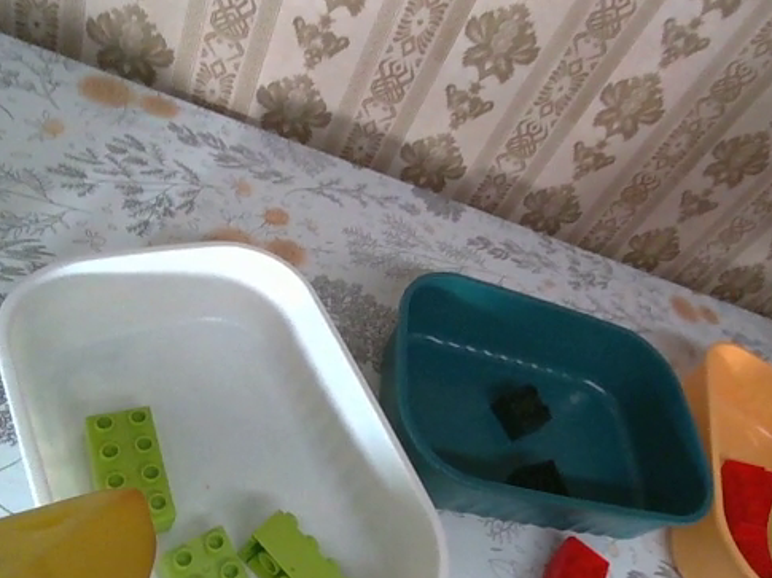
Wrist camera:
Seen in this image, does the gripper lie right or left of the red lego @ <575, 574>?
Left.

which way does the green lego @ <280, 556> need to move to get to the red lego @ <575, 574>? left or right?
Right.

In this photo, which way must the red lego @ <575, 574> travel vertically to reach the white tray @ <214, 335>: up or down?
Up.

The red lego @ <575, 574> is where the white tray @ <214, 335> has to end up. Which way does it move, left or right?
Right.

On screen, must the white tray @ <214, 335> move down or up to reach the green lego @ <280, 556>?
Down.

